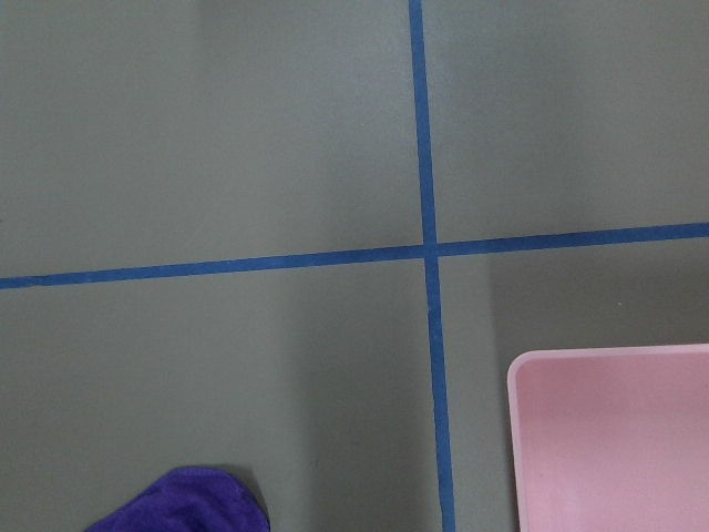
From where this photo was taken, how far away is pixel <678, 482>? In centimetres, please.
approximately 33.4 cm

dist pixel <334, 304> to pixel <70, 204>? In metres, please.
approximately 0.256 m

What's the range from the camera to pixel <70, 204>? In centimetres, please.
approximately 45.2 cm

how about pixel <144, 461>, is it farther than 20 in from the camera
no

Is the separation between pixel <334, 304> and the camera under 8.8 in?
no

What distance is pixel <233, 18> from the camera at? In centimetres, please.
approximately 44.1 cm

